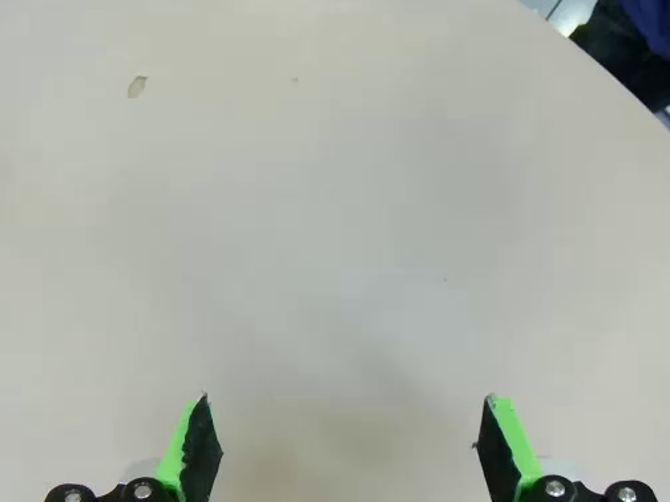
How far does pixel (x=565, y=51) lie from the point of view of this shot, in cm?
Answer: 31.5 cm, roughly.
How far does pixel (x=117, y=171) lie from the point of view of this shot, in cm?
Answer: 25.5 cm, roughly.
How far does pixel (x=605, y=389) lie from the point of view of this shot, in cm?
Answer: 26.4 cm, roughly.
